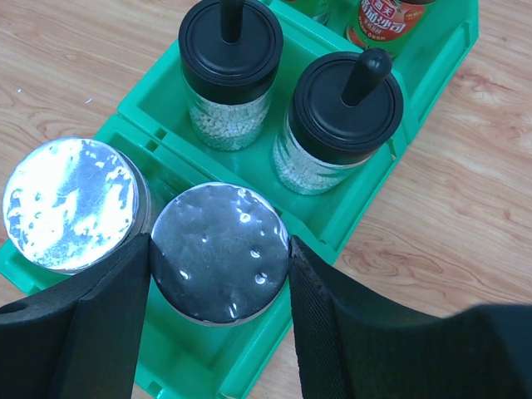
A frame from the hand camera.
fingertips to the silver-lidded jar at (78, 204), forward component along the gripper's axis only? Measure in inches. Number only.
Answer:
0.4
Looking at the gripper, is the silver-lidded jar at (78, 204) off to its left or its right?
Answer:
left
